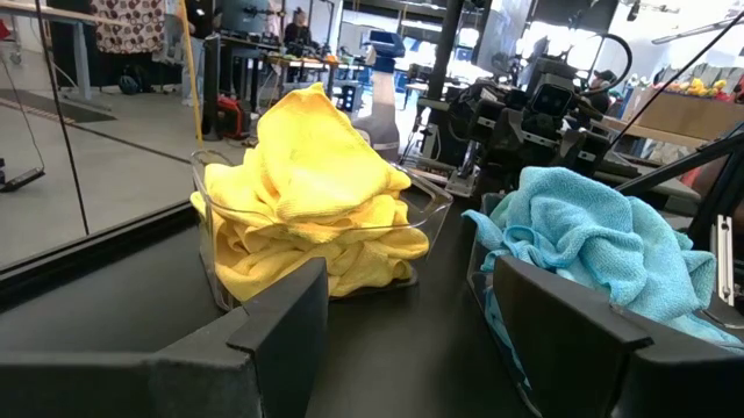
| the turquoise towel near (x=587, y=232) L/R of the fingertips | right |
| forward gap from the fingertips along the gripper's axis to the turquoise towel near (x=587, y=232) | 0.165m |
| the yellow cloth near (x=308, y=195) forward offset from the jaw tips along the gripper's axis | 0.189m |
| the yellow cloth near (x=308, y=195) horizontal offset from tool tip | left by 0.064m |
